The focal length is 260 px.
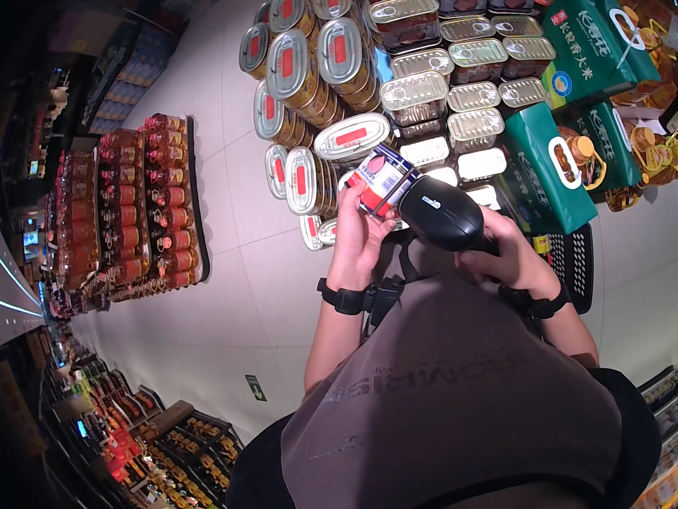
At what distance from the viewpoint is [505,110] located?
0.33 m

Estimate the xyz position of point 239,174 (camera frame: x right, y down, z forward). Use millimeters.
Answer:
(-759, -586, 1784)

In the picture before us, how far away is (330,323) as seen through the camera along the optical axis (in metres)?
0.36

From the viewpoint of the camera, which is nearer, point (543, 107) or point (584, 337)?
point (584, 337)

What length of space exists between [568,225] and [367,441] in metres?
0.47

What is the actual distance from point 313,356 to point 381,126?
0.40 meters

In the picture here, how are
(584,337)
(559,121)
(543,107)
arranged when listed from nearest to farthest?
(584,337) → (543,107) → (559,121)

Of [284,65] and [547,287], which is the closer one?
[547,287]

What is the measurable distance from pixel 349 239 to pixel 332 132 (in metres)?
0.24

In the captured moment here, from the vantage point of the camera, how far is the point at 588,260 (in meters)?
0.67

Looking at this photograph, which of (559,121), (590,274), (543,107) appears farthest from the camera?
(590,274)

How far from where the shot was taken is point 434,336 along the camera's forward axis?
0.26 metres

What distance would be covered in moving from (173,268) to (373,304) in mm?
1856

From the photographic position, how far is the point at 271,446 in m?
0.18

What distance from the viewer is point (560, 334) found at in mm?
244

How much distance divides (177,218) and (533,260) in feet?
6.85

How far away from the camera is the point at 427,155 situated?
1.542ft

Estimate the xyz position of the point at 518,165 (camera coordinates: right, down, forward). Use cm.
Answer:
(34.9, -17.7, 40.2)

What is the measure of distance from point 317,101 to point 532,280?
40.0 centimetres

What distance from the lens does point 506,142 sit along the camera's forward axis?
40.1 centimetres

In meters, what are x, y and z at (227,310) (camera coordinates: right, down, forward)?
(-0.922, 0.454, 1.970)

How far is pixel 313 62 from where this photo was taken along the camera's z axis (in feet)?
1.06
